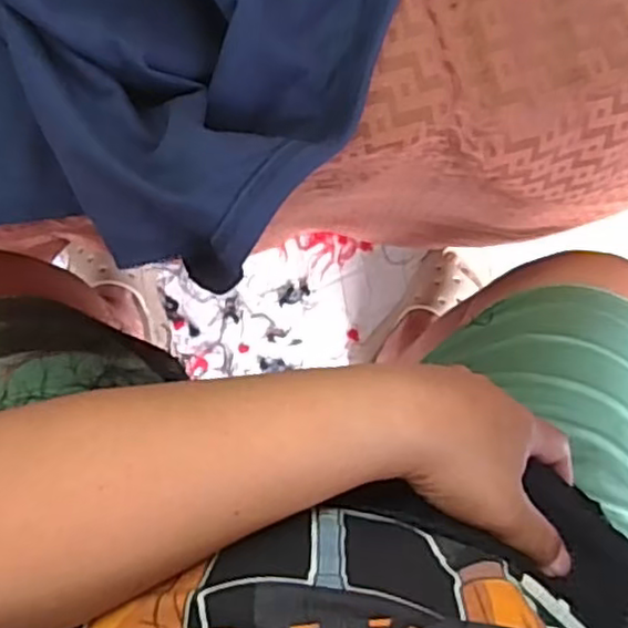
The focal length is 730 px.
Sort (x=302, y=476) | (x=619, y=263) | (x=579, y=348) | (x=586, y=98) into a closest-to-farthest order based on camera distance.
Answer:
(x=302, y=476), (x=586, y=98), (x=579, y=348), (x=619, y=263)

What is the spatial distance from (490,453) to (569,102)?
0.572 feet

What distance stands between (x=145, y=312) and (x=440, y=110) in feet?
2.209

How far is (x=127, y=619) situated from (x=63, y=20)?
22.4 centimetres

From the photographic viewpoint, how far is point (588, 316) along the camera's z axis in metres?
0.525

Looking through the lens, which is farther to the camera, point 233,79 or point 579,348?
point 579,348

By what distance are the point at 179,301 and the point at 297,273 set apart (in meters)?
0.165

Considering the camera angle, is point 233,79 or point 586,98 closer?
point 233,79

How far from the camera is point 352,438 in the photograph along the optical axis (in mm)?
281

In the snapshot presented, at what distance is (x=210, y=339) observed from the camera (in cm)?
100.3

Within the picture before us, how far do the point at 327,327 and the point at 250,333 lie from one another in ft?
0.343

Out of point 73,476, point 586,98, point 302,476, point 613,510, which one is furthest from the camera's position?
point 613,510

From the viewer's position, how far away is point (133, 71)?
0.278 metres

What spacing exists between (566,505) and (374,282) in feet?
2.150

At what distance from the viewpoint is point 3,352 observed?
47.8 centimetres

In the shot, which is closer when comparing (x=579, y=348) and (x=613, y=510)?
(x=613, y=510)

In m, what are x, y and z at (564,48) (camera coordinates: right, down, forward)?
(0.124, -0.133, 0.348)

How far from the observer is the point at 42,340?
491mm

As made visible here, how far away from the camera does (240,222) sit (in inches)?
10.29

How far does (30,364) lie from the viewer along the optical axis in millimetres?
479

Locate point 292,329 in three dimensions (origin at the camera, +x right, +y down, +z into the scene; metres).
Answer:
(-0.029, 0.015, 1.004)

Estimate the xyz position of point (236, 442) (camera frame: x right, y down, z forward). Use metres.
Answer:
(-0.028, 0.044, 0.266)

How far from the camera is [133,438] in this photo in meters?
0.253
